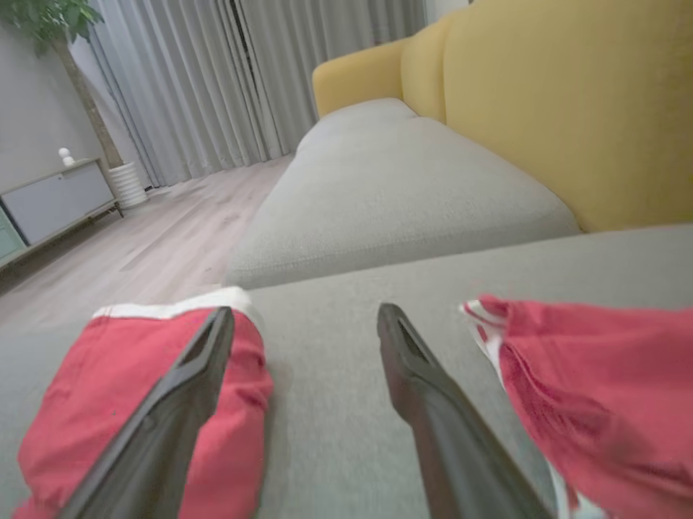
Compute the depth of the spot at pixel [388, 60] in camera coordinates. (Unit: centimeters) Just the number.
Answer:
249
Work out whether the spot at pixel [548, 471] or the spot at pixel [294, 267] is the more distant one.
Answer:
spot at pixel [294, 267]
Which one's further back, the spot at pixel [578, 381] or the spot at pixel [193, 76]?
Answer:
spot at pixel [193, 76]
